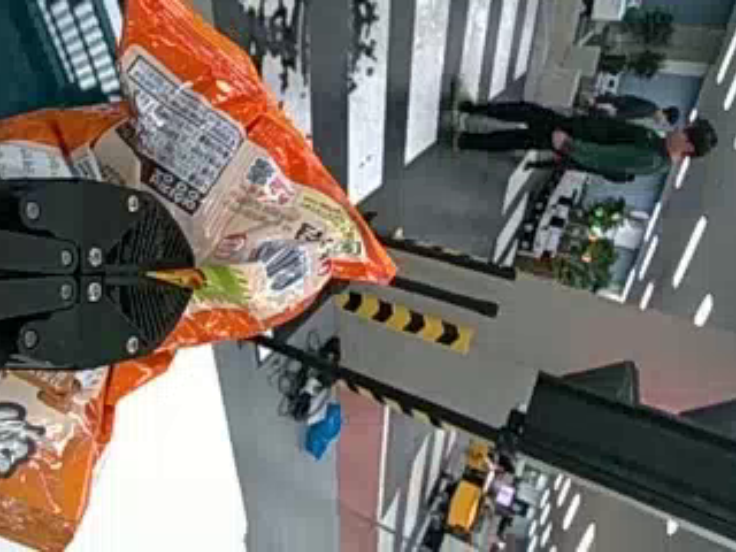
the spot at (675,458) camera range (m): 1.54
the spot at (185,497) camera range (m): 0.78
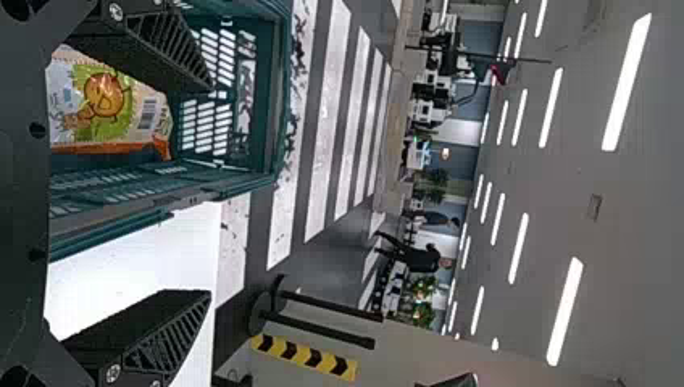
the orange-edged bag at (129,121) camera range (m): 0.32
the teal plastic crate at (281,79) camera range (m): 0.41
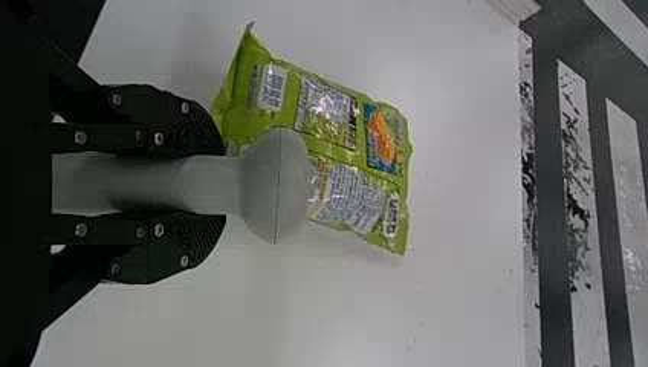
the spot at (489,178) camera range (m): 0.51
the spot at (234,97) camera range (m): 0.28
